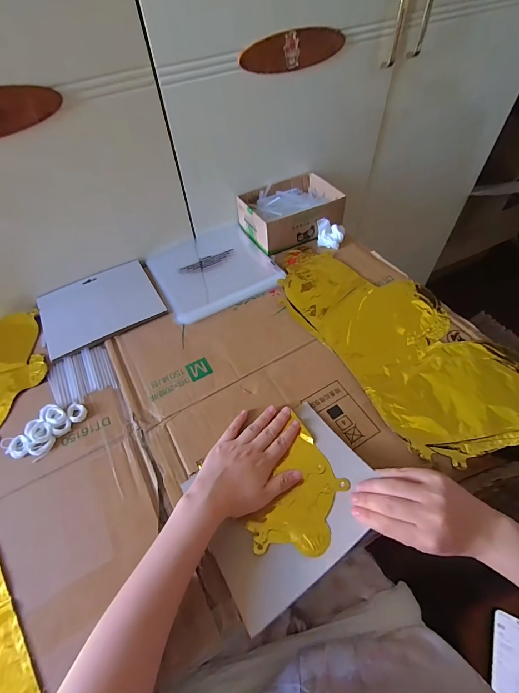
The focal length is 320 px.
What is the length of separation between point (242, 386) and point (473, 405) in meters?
0.317

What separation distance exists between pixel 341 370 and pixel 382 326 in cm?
11.2

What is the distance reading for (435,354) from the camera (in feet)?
1.583

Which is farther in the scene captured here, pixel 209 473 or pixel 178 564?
pixel 209 473

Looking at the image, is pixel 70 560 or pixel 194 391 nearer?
pixel 70 560

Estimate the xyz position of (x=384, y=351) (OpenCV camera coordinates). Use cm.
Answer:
(19.1, 0.8, 49.1)

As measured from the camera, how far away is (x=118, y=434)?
43.3cm

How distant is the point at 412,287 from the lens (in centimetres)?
56.9

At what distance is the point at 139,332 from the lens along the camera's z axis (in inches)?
21.18

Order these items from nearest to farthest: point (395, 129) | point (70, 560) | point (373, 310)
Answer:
point (70, 560)
point (373, 310)
point (395, 129)

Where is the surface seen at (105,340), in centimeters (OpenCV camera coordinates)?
(-25.4, -1.1, 53.2)

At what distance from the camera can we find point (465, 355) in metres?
0.479

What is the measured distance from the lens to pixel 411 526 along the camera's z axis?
29.7cm

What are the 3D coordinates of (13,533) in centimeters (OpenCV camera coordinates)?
(-28.0, 21.3, 36.6)

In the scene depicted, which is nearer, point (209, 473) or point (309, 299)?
point (209, 473)

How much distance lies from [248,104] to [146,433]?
2.102 feet

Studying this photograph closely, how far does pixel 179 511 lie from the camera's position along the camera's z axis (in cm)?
33.0

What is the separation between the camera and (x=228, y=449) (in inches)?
15.30

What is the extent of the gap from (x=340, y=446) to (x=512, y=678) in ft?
1.741

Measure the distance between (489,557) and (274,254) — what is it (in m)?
0.547

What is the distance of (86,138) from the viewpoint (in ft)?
1.832

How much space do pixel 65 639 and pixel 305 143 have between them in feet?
2.835

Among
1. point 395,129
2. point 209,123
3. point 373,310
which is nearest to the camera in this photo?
point 373,310
